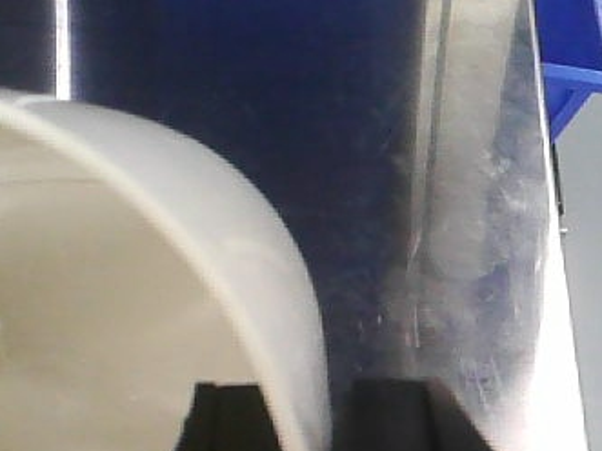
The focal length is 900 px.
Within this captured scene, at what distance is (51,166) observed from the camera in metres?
0.159

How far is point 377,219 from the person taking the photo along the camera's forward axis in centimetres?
33.1

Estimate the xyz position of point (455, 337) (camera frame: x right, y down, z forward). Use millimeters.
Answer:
(53, 39, 311)

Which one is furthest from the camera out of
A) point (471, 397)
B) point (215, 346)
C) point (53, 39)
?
point (53, 39)

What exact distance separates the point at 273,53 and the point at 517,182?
0.111 m

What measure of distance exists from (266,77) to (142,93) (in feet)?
0.162

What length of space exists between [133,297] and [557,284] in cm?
19.6

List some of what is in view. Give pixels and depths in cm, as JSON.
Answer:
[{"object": "white bin", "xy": [8, 342], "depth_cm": 17.0}]

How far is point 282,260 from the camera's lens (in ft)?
0.411

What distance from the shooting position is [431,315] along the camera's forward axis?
314 mm

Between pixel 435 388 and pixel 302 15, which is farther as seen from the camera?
pixel 302 15

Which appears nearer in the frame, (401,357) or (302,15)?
(401,357)

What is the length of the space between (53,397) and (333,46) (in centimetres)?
23.5

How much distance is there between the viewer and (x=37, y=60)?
1.201 ft

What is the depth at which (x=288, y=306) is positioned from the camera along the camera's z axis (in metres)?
0.112

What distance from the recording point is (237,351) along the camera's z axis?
0.165 m

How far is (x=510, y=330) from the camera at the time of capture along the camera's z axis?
31.3 cm

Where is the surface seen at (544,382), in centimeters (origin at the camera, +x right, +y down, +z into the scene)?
(8.3, 5.3, 30.6)
